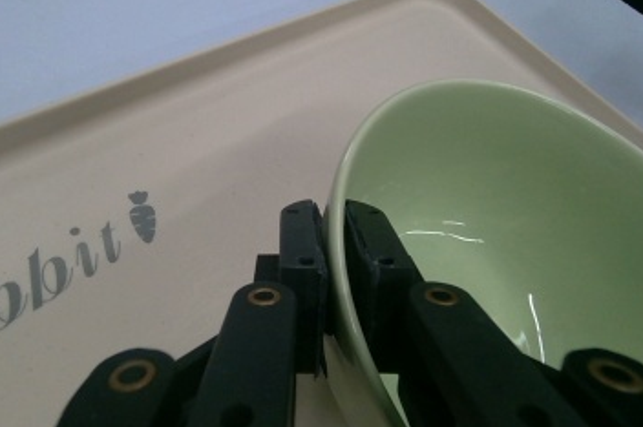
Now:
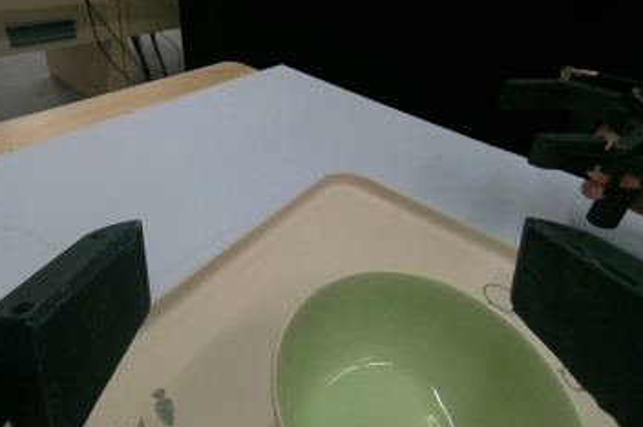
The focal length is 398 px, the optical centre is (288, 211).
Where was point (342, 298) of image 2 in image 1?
[452, 120]
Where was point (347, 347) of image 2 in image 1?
[421, 201]
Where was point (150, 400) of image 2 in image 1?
[125, 203]
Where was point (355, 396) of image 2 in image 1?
hidden
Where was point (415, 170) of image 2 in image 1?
[532, 11]
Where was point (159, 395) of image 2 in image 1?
[139, 199]
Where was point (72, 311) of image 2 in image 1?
on the gripper
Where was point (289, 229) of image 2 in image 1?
[356, 34]
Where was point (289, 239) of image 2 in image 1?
[354, 48]
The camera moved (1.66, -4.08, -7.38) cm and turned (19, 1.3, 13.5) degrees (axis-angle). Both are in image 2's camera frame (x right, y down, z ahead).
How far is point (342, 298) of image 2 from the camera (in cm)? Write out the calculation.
In image 1: (452, 120)
Lens distortion: small
With the camera's turn undone = (452, 120) rotated by (-19, -1.3, -13.5) degrees = (427, 219)
Disparity in x = 427 - 342 = 85 px
Pixels from centre = 427 - 288 = 139 px
Depth = (focal length * move right - pixels from centre * move ahead) / disparity = (398 * 1.66 - 139 * (-7.38)) / 85 = (660.68 - (-1025.82)) / 85 = 1686.5 / 85 = 19.8 cm
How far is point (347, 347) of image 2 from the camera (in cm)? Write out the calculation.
In image 1: (421, 201)
Lens distortion: small
With the camera's turn undone = (421, 201) rotated by (-19, -1.3, -13.5) degrees = (425, 304)
Disparity in x = 425 - 347 = 78 px
Pixels from centre = 425 - 288 = 137 px
Depth = (focal length * move right - pixels from centre * move ahead) / disparity = (398 * 1.66 - 137 * (-7.38)) / 78 = (660.68 - (-1011.06)) / 78 = 1671.74 / 78 = 21.4 cm
